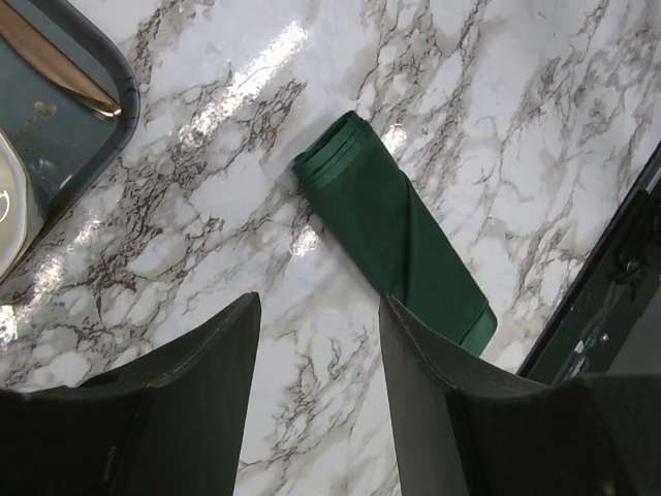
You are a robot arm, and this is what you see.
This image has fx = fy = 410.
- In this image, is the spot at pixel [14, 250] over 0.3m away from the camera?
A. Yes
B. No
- B. No
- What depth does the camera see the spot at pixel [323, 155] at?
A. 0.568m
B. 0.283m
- B. 0.283m
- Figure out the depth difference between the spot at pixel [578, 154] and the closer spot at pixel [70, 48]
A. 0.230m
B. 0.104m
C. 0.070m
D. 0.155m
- A. 0.230m
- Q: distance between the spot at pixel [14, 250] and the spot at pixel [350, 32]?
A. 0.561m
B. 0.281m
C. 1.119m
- B. 0.281m
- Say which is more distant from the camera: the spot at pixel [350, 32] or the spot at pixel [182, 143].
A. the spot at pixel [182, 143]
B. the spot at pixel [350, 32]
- B. the spot at pixel [350, 32]
